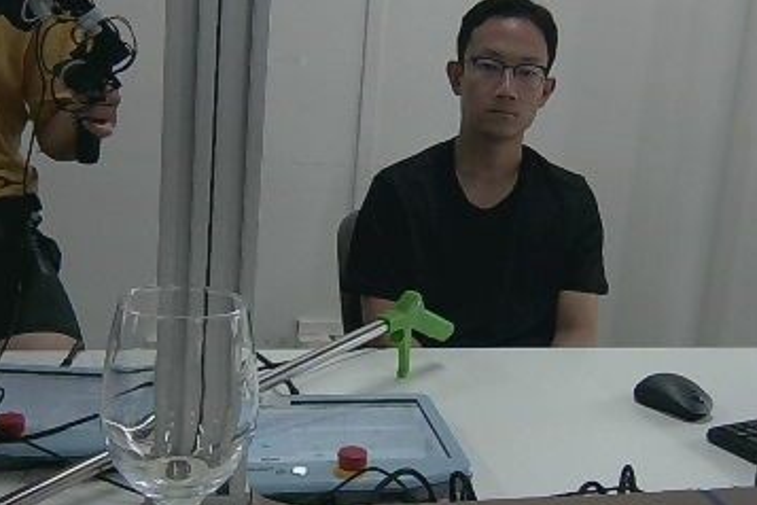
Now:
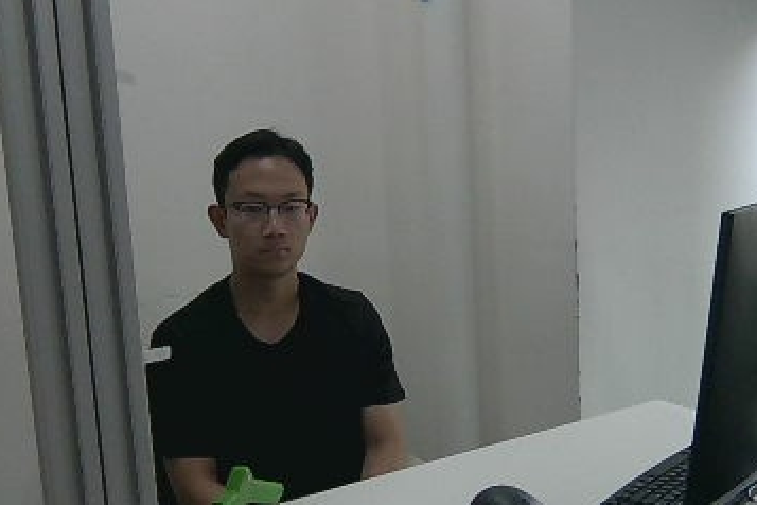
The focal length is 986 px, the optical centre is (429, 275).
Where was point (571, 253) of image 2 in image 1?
out of view
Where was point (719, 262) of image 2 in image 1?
out of view
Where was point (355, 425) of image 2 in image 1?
[549, 304]
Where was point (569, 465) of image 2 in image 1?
out of view
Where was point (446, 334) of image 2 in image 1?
[675, 255]
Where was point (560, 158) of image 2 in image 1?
out of view
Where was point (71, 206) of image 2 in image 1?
out of view
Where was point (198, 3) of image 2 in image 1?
out of view
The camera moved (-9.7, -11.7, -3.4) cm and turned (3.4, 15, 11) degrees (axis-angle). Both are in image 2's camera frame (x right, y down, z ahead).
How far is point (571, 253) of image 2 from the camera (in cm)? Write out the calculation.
Same point in image 1: out of view, so can't triangulate
Depth by eye: about 247.1 cm
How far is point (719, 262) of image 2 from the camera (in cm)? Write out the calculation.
Same point in image 1: out of view, so can't triangulate
Depth by eye: about 96.6 cm
